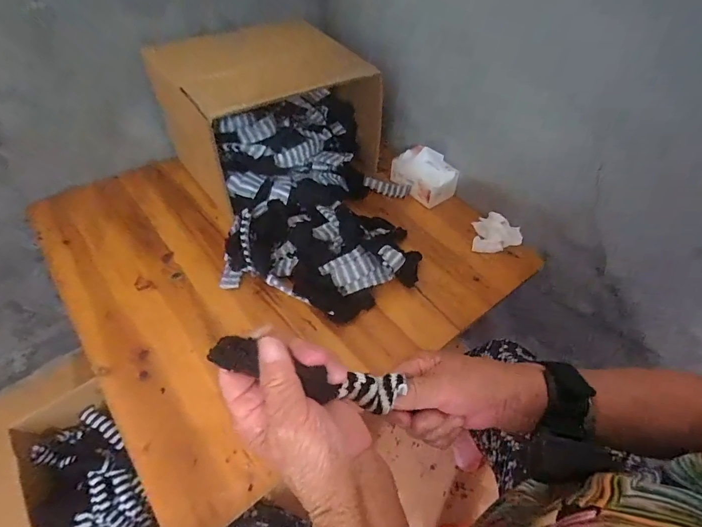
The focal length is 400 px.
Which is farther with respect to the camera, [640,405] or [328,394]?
[640,405]

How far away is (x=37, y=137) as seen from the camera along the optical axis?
781 millimetres

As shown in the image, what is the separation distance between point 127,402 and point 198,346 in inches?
4.43

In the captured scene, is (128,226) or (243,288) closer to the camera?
(243,288)

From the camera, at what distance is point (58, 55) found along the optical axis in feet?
2.391

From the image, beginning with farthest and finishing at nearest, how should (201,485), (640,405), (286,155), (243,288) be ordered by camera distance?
(286,155) → (243,288) → (201,485) → (640,405)

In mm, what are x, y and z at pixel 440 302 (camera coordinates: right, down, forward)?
(165, 70, 700)

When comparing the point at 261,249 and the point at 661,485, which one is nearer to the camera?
the point at 661,485

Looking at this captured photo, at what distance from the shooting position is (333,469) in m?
0.246

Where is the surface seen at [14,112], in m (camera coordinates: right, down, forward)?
(-0.565, -0.256, 0.740)

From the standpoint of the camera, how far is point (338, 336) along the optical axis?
26.03 inches

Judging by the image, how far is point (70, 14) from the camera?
704 mm

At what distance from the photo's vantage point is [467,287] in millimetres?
718

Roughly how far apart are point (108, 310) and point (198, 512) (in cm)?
35.3

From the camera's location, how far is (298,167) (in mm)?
828

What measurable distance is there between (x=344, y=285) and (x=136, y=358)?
328 mm

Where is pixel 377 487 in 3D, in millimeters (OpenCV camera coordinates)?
(19, 146, 257)

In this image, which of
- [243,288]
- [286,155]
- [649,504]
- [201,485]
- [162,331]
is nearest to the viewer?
[649,504]

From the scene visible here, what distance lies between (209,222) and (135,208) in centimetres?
14.5

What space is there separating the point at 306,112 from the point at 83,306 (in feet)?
1.757

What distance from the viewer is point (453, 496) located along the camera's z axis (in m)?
0.922

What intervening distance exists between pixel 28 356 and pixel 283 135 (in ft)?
2.749

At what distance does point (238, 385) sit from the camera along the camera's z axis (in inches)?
10.73
